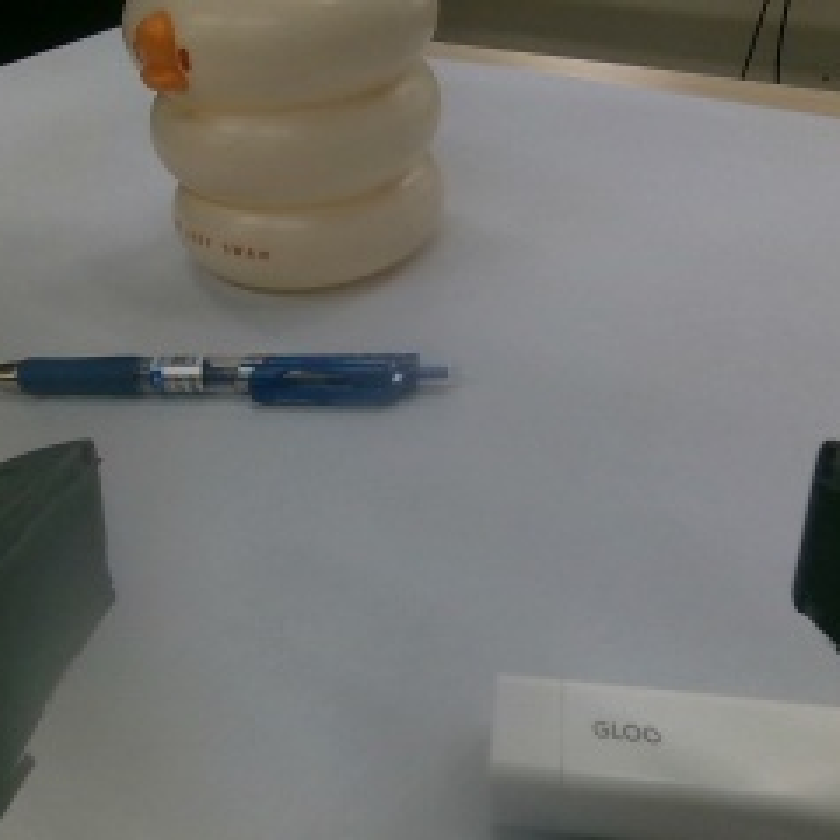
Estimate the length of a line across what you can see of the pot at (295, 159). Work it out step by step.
True span ≈ 9.2 cm
Edges: (155, 145), (432, 145)
Span in the image = 432 - 155 = 277 px
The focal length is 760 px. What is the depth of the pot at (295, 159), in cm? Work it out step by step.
Distance from the camera = focal length × true span / span in the image = 760 × 9.2 / 277 = 25.2 cm
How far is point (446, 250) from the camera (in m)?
0.289
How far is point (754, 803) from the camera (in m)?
0.112
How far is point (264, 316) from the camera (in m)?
0.263
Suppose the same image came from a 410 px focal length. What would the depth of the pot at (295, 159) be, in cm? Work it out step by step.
Distance from the camera = focal length × true span / span in the image = 410 × 9.2 / 277 = 13.6 cm
